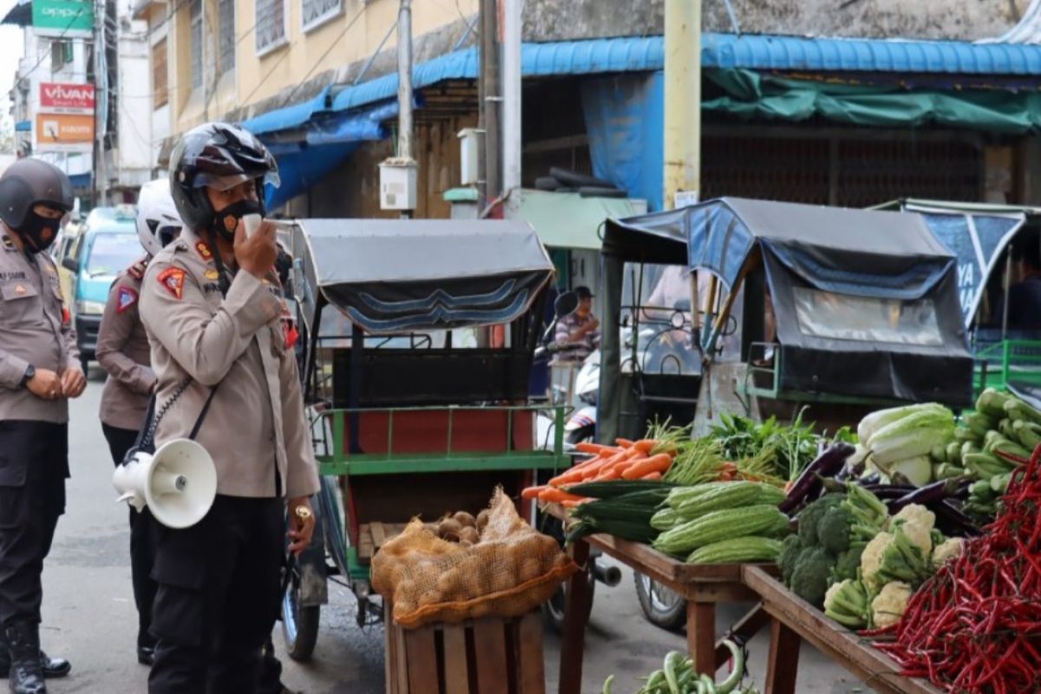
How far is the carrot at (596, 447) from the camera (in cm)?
623.4
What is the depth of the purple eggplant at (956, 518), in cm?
414.5
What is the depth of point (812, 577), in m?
3.90
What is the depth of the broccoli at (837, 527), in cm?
398.0
